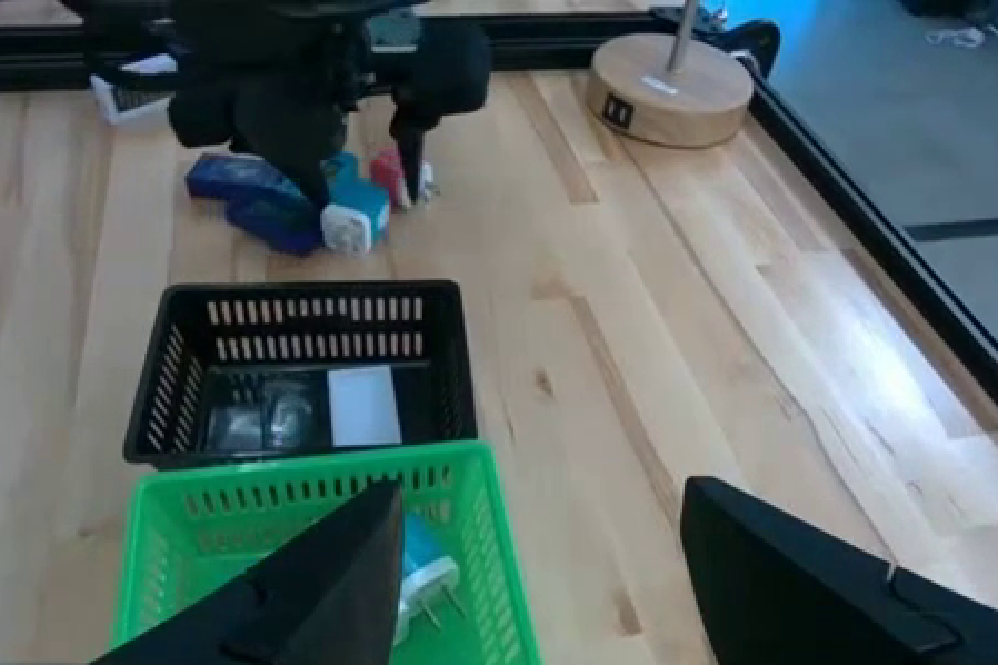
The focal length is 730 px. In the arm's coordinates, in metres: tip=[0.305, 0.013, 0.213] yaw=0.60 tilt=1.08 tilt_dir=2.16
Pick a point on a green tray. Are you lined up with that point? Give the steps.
Green tray: pixel (216, 514)
Spot straight below the gripper: below the picture
Error right in the picture ≈ -0.128 m
Error up in the picture ≈ 0.112 m
Picture right, in the arm's axes = (cos(yaw), sin(yaw)) = (cos(0.60), sin(0.60)) = (0.825, 0.565)
Picture up, in the arm's axes = (-sin(yaw), cos(yaw)) = (-0.565, 0.825)
Move = error right × picture right + error up × picture up = -0.128 × (0.825, 0.565) + 0.112 × (-0.565, 0.825) = (-0.169, 0.020) m
New position = tip + move = (0.305, 0.013) + (-0.169, 0.020) = (0.136, 0.033) m
Length of the move = √((-0.169)² + 0.020²) = 0.170 m
Lined up (within 0.02 m)? 0.170 ≥ 0.02, so no
